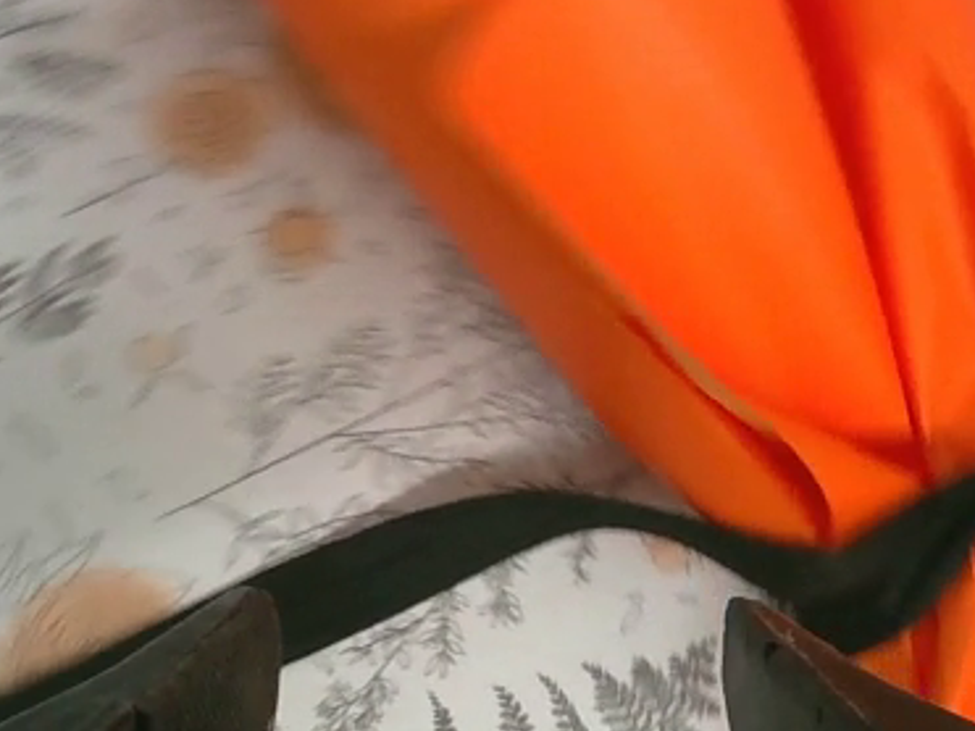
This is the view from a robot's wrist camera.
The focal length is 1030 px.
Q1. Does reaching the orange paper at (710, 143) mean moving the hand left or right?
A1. Pretty sure it's right.

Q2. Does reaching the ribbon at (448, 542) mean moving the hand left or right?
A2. Pretty sure it's left.

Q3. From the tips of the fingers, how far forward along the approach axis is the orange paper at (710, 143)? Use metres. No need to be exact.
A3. 0.12 m from the fingertips.

